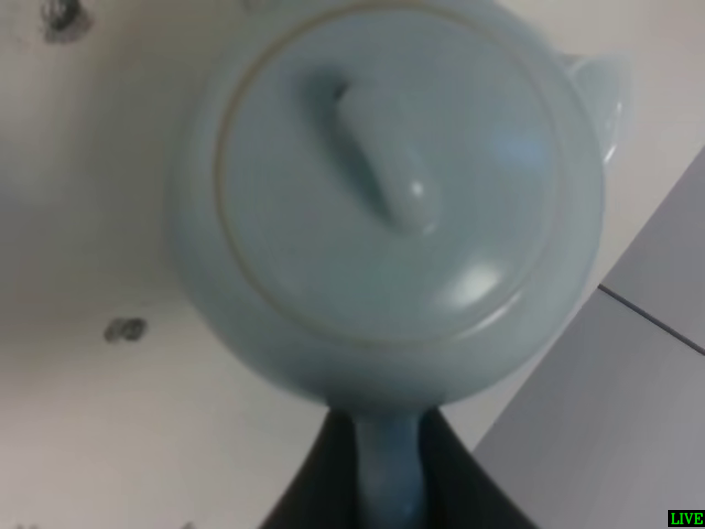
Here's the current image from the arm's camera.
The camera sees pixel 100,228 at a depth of 17.7 centimeters.
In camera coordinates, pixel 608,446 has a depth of 49.3 centimeters.
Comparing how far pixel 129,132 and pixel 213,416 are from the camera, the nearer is pixel 129,132.
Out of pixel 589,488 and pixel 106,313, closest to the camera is pixel 106,313.
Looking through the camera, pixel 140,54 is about 16.0 centimeters away.
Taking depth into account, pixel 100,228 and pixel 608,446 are 42.8 centimeters apart.
